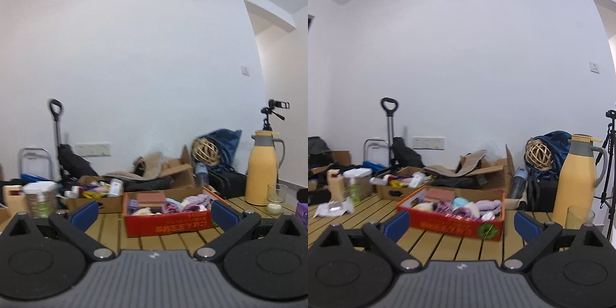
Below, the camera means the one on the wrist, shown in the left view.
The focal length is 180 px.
please estimate depth for point column 156, row 29
Roughly is fine.
Point column 156, row 29 sits about 116 centimetres away.
From this vantage point, how far off is the candle at column 273, row 209? Roughly is fine.
Roughly 51 centimetres.
In this image, which is closer: point column 165, row 73 or point column 199, row 225?
Point column 199, row 225 is the nearer one.
Let me know the depth of point column 221, row 48. Roughly is fine.
Depth: 126 centimetres.
Let me know the depth of point column 85, row 30. Roughly is fine.
107 centimetres from the camera.
Need the farther of point column 146, row 190 and point column 193, row 109 from the camera.
Point column 193, row 109 is further.
